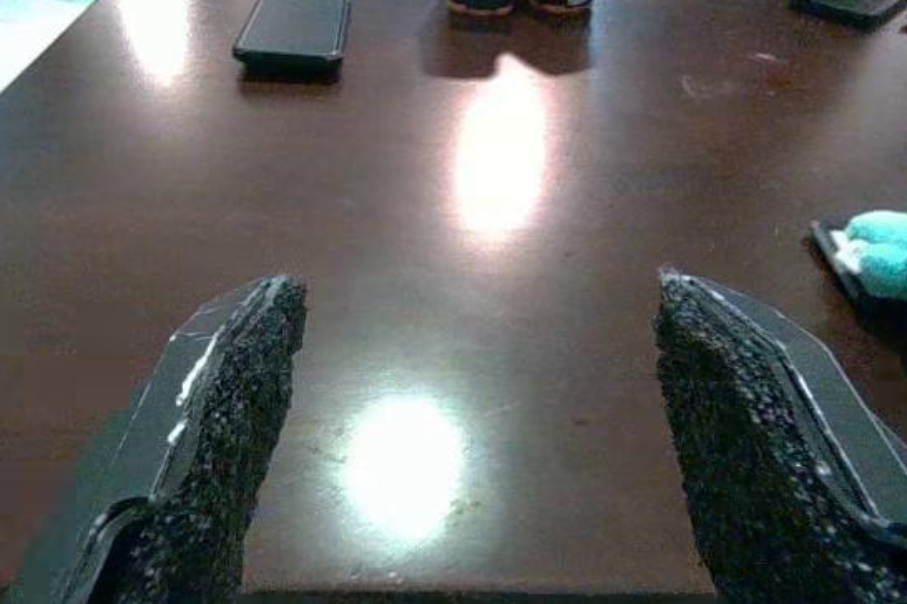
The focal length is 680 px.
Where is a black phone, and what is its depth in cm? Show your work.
Position in the image: (293, 30)
Edges: (244, 25), (345, 33)
Size in pixels = √((345 − 244)² + (33 − 25)²) = 101 px
Physical size ≈ 7.2 cm
Depth = focal length × physical size / size in pixels = 680 × 7.2 / 101 = 48.5 cm
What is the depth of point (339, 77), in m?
0.461
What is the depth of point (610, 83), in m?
0.474
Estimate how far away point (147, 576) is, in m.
0.060
